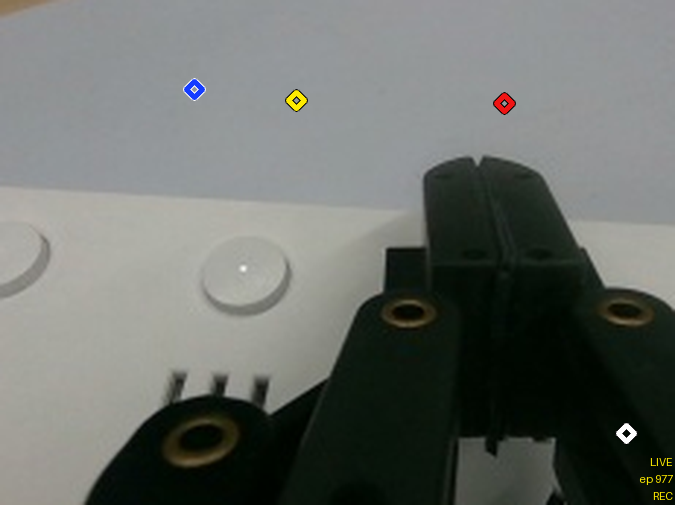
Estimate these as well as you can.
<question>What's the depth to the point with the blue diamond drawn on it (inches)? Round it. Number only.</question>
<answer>8</answer>
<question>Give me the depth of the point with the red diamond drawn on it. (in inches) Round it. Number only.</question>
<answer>7</answer>
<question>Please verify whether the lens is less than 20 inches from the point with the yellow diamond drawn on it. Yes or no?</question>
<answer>Yes</answer>
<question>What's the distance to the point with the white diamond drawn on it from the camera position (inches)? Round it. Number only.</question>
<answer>2</answer>
